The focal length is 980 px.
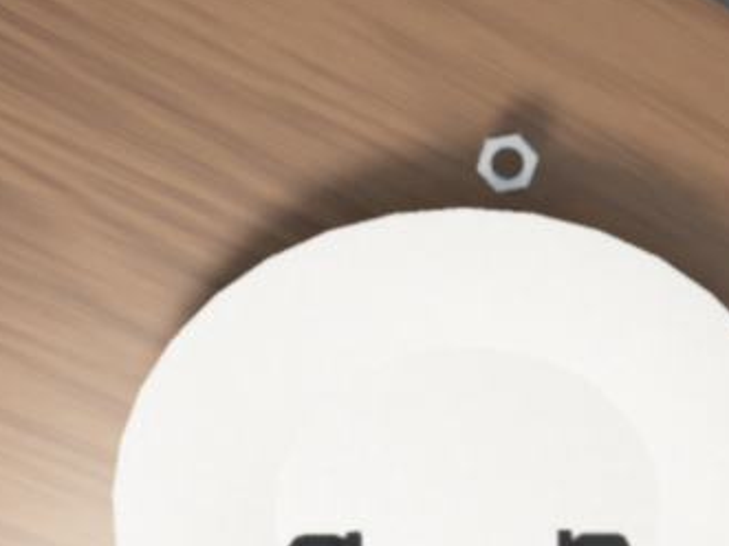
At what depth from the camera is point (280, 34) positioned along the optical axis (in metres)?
0.299

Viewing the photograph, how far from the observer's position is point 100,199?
32.3 centimetres

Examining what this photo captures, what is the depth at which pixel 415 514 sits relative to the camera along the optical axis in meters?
0.348

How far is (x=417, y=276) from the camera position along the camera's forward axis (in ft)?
1.009

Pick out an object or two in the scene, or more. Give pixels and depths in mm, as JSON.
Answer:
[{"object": "nut", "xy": [501, 177], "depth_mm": 299}, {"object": "plate", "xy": [463, 474], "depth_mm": 340}]

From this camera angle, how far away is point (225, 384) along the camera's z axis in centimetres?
32.8

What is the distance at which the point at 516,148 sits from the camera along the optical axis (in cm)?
29.3

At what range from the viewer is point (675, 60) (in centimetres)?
28.7

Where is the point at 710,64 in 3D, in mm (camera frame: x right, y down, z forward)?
(104, -63, 286)

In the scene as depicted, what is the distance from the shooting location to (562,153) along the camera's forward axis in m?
0.301
